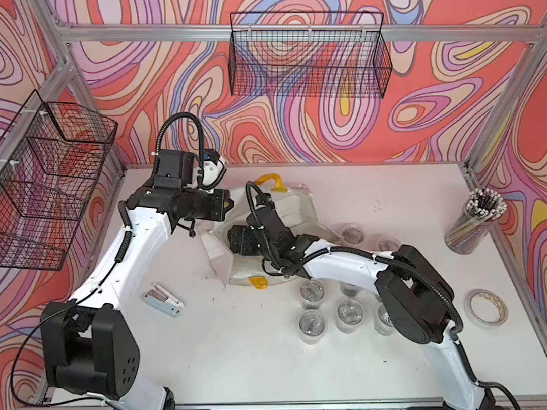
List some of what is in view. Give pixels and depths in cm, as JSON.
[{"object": "silver stapler", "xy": [160, 299], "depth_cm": 90.5}, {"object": "pencil holder with pencils", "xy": [483, 205], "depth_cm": 92.4}]
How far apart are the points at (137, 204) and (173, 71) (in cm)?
56.0
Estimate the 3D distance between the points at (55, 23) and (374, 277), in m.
0.908
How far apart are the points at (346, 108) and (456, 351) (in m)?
0.739
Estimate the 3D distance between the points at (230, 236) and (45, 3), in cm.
67.3
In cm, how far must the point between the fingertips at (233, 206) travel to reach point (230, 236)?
7.1
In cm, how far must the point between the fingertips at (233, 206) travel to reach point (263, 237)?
14.8
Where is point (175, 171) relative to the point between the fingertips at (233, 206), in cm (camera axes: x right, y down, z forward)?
-7.6, -6.4, -19.9
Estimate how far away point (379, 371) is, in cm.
82.8
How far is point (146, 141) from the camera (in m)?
1.179
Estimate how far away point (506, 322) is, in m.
0.874
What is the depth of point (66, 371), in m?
0.449
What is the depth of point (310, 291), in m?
0.880
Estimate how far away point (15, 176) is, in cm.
73.6
